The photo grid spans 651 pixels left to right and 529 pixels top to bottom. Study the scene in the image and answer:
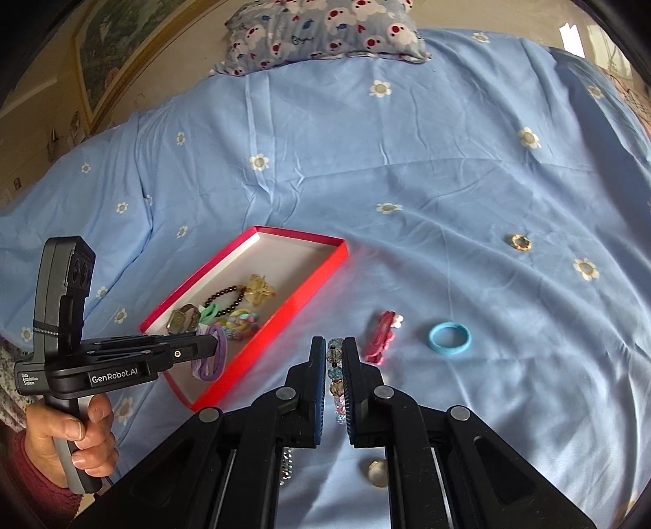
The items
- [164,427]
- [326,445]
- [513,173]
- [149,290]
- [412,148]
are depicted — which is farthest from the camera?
[149,290]

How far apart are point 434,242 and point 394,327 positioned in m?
0.136

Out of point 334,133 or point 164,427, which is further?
point 334,133

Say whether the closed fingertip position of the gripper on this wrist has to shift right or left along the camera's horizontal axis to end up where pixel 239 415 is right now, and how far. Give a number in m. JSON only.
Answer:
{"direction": "left", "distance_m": 0.030}

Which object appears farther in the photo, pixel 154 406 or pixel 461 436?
pixel 154 406

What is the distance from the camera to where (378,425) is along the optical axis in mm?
64

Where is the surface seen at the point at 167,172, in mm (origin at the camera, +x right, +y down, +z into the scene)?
(-531, -349, 633)

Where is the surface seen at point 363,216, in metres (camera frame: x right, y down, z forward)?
(0.053, -0.104, 0.403)

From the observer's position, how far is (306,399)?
0.074m

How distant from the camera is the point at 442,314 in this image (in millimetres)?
230

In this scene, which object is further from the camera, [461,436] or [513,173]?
[513,173]

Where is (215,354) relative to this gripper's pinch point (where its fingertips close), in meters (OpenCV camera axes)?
(-0.098, 0.026, 0.060)

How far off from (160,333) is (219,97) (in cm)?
59.2

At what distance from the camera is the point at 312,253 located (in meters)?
0.376

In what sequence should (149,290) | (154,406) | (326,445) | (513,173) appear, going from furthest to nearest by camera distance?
(149,290) → (513,173) → (154,406) → (326,445)

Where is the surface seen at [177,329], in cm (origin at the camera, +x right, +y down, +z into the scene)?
(-21.2, 6.9, 29.5)

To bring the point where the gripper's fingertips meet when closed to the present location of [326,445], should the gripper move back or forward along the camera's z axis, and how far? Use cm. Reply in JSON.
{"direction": "forward", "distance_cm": 3.6}

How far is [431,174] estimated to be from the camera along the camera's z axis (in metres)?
0.405

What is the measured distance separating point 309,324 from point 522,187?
0.416 m

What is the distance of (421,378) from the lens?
0.628 feet

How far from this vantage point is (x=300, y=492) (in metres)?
0.134

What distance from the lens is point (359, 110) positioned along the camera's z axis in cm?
44.5

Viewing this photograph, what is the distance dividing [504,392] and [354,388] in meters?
0.162

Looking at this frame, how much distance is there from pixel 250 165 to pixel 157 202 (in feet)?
1.494

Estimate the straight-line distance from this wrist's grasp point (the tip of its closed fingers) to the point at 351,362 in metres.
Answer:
0.036

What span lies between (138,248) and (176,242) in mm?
236

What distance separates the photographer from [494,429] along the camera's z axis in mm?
133
